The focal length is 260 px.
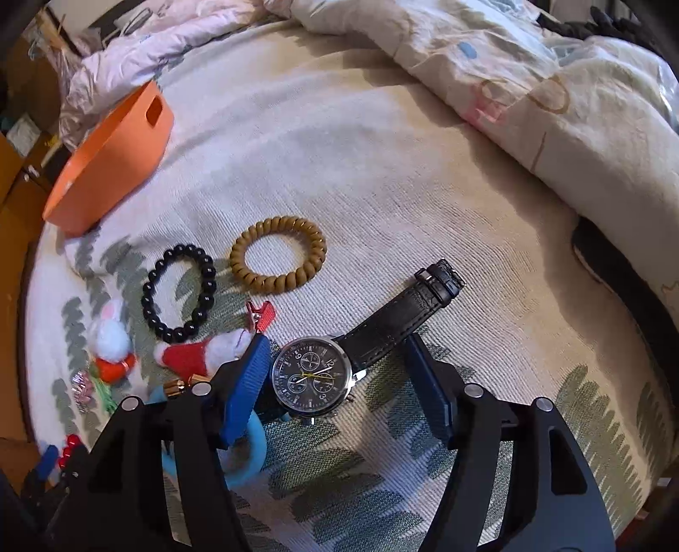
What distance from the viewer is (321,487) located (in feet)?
0.29

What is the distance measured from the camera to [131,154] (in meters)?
0.17

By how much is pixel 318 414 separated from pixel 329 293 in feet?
0.20

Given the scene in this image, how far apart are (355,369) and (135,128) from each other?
0.862 ft

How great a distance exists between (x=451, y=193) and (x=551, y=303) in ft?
0.31

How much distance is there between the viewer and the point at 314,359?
0.10 metres

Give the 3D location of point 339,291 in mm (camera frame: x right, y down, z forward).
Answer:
(2, 9, 133)

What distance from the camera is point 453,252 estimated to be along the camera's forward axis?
134mm

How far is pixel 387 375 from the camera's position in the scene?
110mm

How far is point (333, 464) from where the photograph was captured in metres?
0.09

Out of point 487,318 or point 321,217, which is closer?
point 487,318

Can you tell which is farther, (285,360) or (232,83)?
(232,83)

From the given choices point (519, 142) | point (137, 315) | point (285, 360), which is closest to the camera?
point (285, 360)

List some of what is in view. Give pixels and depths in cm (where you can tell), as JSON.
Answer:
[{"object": "red-and-white clip", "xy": [200, 355], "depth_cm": 10.5}, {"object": "black wristwatch", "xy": [314, 378], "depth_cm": 9.9}, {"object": "tan spiral hair tie", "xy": [278, 253]}, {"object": "crumpled quilt", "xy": [531, 85]}, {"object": "black bead bracelet", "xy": [180, 293]}, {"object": "leather strap", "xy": [403, 316], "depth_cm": 11.7}]

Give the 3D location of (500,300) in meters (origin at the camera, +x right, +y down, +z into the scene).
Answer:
(0.087, 0.015, 0.119)

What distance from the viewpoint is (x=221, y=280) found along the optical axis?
0.15m

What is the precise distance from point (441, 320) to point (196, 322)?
0.13 m

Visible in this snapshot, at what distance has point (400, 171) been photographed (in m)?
0.16
